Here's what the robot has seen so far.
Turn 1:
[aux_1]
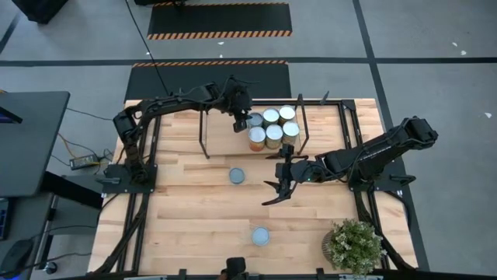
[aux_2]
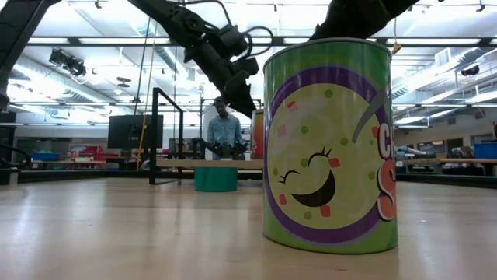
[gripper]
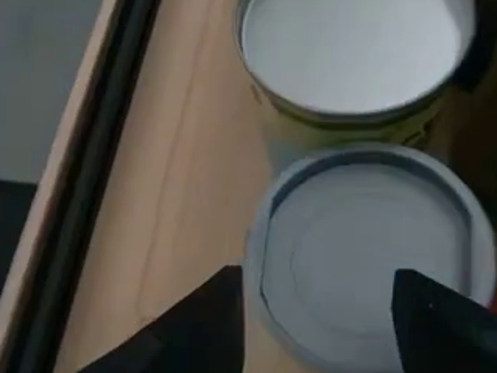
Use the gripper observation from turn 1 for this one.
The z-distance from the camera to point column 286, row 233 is 4 inches.
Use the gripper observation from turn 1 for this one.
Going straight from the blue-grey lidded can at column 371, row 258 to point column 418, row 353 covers 1 inch.
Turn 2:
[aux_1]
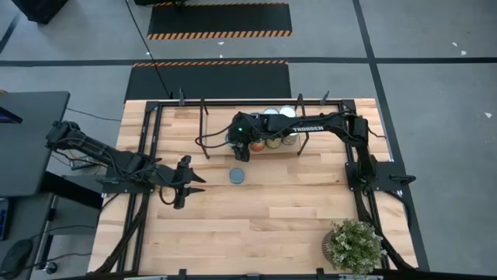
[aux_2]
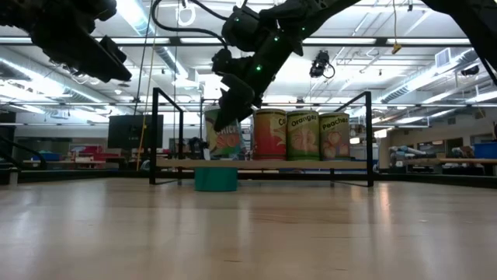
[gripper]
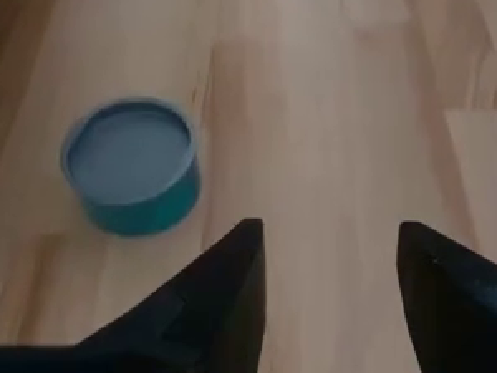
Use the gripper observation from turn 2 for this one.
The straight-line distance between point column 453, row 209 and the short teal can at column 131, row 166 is 6 inches.
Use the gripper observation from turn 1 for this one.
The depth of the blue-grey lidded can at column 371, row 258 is 4 inches.
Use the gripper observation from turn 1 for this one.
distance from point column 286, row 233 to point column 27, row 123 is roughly 53 inches
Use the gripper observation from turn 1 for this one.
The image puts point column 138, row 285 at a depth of 9 inches.
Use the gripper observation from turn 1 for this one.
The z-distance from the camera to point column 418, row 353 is 3 inches.
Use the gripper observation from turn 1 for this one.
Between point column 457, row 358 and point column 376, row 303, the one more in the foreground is point column 457, row 358.
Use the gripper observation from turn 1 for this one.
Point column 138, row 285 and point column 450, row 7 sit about 7 inches from each other.
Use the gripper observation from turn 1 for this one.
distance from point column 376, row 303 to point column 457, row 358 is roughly 1 inch
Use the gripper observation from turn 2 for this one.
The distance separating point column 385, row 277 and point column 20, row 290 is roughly 7 inches.
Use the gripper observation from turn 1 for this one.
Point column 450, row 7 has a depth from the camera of 5 inches.
